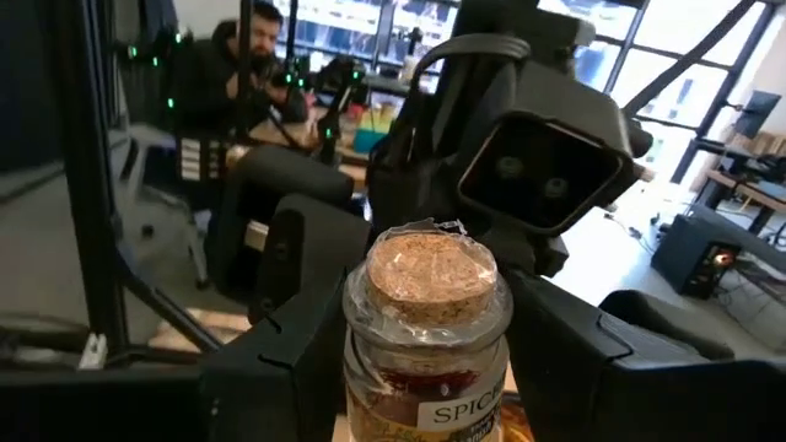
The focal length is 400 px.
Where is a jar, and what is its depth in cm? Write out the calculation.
Position in the image: (426, 294)
Edge pixels: (348, 331), (502, 331)
Apparent span = 502 − 348 = 154 px
True span ≈ 3.2 cm
Distance from the camera = focal length × true span / apparent span = 400 × 3.2 / 154 = 8.3 cm
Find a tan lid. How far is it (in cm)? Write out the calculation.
Position in the image: (432, 269)
Edge pixels: (369, 279), (495, 279)
Apparent span = 495 − 369 = 126 px
True span ≈ 2.7 cm
Distance from the camera = focal length × true span / apparent span = 400 × 2.7 / 126 = 8.6 cm
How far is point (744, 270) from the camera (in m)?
2.927
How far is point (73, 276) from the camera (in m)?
1.893
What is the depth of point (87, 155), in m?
0.435
